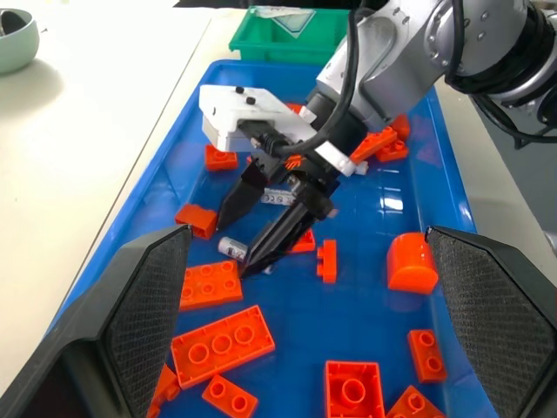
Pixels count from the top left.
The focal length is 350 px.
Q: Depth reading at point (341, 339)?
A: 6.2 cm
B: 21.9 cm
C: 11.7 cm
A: B: 21.9 cm
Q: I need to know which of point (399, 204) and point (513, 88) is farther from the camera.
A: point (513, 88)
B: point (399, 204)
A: B: point (399, 204)
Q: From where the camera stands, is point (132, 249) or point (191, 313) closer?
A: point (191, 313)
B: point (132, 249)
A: B: point (132, 249)
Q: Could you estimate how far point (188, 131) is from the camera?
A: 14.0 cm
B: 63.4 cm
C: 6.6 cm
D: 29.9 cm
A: D: 29.9 cm
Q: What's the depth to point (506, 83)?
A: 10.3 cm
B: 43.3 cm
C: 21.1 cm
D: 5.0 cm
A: C: 21.1 cm
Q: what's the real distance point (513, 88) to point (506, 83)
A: 0.7 cm
